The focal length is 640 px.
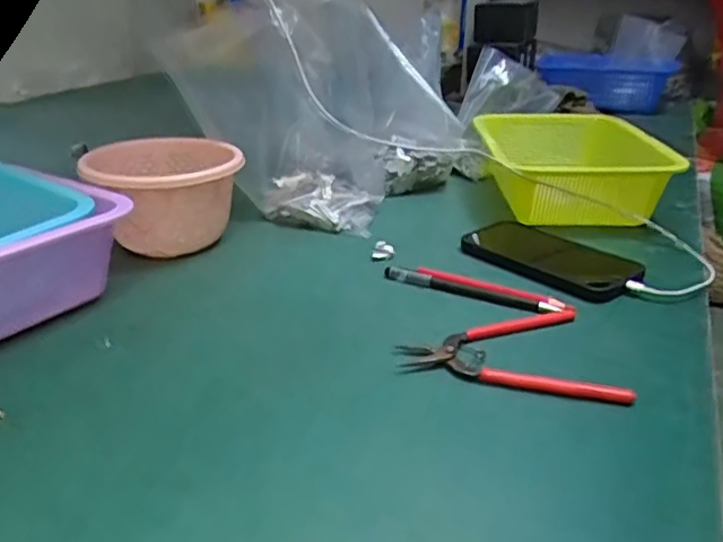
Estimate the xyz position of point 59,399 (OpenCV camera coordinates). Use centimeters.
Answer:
(-19.5, 8.3, 41.2)

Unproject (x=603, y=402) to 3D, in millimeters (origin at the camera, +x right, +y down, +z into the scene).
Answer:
(155, 84, 409)

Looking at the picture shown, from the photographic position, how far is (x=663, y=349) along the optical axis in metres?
0.469

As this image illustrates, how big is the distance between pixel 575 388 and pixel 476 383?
0.064 meters

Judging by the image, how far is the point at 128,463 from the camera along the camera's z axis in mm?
356

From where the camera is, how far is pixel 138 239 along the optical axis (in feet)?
1.959

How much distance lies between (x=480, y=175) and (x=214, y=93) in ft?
1.203

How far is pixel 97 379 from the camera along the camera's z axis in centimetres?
43.1

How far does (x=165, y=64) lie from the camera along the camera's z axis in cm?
64.0

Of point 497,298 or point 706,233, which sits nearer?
point 497,298

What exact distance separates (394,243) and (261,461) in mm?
331

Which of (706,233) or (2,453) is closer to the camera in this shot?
(2,453)

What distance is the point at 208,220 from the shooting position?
2.009 ft

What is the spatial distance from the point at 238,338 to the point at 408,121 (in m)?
0.436

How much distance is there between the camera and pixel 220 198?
1.988ft

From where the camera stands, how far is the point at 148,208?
55.8 cm

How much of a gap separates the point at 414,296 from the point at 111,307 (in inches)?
10.01

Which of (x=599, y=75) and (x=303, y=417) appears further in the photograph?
(x=599, y=75)

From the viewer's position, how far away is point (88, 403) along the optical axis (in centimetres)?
40.7

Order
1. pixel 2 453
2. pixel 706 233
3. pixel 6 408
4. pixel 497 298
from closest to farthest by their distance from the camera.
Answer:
pixel 2 453, pixel 6 408, pixel 497 298, pixel 706 233

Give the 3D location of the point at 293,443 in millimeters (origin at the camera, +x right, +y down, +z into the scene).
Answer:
(-40, 102, 377)

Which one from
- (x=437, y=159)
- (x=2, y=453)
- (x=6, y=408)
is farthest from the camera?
(x=437, y=159)

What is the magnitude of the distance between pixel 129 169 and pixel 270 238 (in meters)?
0.157
